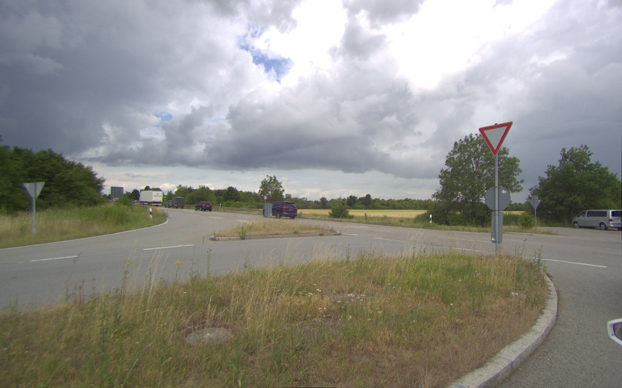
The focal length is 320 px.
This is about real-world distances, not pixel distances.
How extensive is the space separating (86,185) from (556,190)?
170 feet

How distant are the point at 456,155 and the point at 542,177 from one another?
16.3 m

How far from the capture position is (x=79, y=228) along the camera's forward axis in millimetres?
16068

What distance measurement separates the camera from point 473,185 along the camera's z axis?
2801 centimetres

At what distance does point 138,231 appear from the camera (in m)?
14.7

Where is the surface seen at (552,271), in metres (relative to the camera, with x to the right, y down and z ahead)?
(5.23, 1.58, 6.98)

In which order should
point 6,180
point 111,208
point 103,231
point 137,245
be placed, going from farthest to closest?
point 6,180, point 111,208, point 103,231, point 137,245

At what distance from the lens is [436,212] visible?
1270 inches

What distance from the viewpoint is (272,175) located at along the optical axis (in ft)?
186

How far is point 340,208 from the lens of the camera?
43229mm

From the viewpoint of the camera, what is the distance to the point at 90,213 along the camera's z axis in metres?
18.8

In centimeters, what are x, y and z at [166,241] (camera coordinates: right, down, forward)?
(-508, 149, 1104)

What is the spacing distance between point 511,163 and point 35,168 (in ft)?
144

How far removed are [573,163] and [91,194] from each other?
2096 inches

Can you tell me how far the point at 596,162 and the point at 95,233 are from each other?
48.1 meters

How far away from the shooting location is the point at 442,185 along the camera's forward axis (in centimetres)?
2981

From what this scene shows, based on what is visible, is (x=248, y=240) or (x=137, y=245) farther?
(x=248, y=240)

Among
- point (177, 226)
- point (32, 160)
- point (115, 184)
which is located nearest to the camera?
point (177, 226)

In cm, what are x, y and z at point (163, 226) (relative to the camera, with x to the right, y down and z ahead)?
(-798, 155, 1692)

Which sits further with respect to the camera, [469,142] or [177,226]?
[469,142]

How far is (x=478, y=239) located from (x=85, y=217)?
20.9 meters

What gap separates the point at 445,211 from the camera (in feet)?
104

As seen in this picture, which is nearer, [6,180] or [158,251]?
[158,251]
